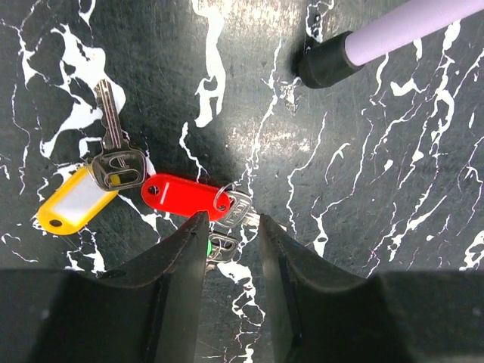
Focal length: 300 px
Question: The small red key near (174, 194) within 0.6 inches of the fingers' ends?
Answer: no

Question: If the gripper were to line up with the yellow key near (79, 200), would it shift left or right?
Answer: left

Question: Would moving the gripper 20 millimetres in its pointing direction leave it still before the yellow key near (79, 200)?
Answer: no

